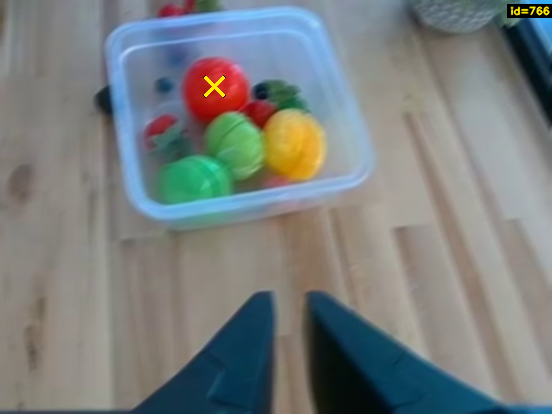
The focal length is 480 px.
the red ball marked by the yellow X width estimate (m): 0.053
